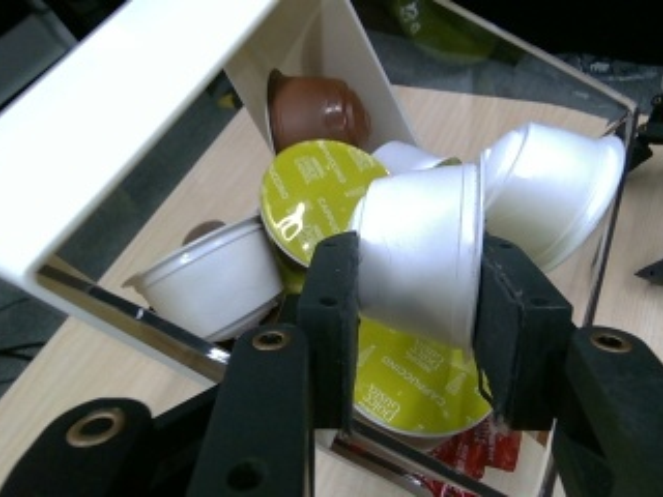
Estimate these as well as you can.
**Check which of pixel (x=168, y=421) and pixel (x=315, y=135) is farther from the camera.**
pixel (x=315, y=135)

**Quick sanity check: pixel (x=61, y=42) more than 340 centimeters out from the camera?**
nope

**distance the white coffee capsule at (x=423, y=253) and pixel (x=38, y=411)
Give it in cm. Round it.**
approximately 42 centimeters

**Can you estimate how far pixel (x=61, y=42) is from pixel (x=143, y=152) (cm)? Round it.**
approximately 208 centimeters

**Find which of pixel (x=143, y=379) and the white coffee capsule at (x=423, y=253) lies farther from the camera.**
pixel (x=143, y=379)

**How far does pixel (x=38, y=411) lie from the point of view of this shot (cm)? Round it.**
approximately 40 centimeters

**How far from the camera would you say pixel (x=460, y=384) is (cm)? Round it.**
approximately 13 centimeters

